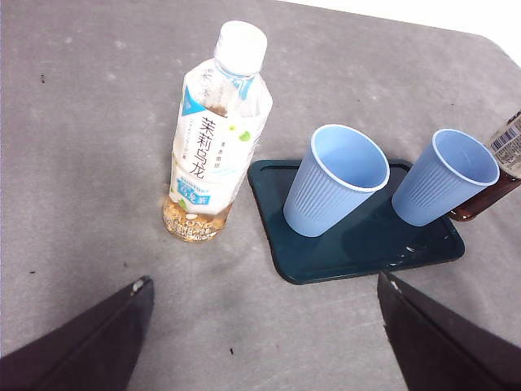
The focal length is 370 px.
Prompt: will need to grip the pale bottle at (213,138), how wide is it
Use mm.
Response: ~61 mm

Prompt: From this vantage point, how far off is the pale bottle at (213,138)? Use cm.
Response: ~25.3 cm

